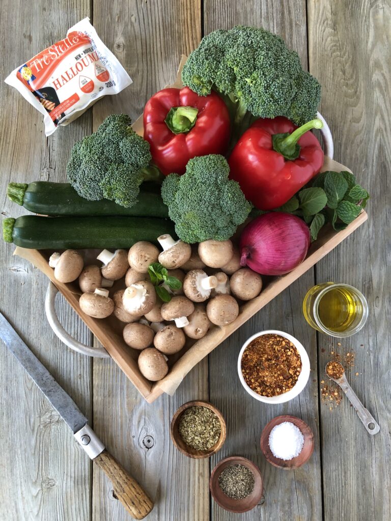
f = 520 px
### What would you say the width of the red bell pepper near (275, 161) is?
Somewhere near 79 mm.

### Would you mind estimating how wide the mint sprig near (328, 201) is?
That'd be about 62 mm.

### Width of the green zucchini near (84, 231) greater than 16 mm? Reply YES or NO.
YES

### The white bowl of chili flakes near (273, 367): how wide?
Around 83 mm across.

